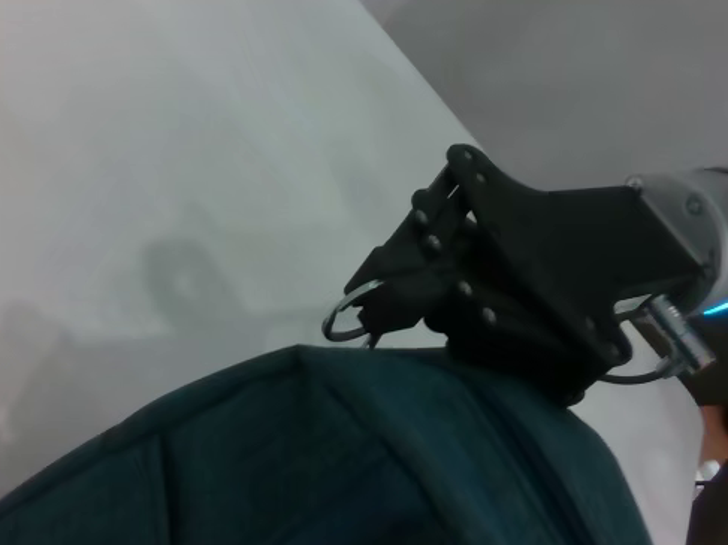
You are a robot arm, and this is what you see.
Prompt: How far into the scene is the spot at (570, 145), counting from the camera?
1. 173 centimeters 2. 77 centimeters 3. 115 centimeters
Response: 1

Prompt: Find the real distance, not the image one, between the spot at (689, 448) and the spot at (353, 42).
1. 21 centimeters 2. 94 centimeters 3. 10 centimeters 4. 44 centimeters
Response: 4

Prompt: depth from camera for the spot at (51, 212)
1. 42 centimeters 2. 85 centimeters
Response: 1

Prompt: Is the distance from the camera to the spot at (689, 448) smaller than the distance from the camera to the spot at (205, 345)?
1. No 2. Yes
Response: 1

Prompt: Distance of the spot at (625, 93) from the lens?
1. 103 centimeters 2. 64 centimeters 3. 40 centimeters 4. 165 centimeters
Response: 4

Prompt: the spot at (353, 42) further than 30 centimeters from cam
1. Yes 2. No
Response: 1

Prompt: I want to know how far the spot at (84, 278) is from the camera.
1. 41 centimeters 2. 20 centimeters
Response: 1

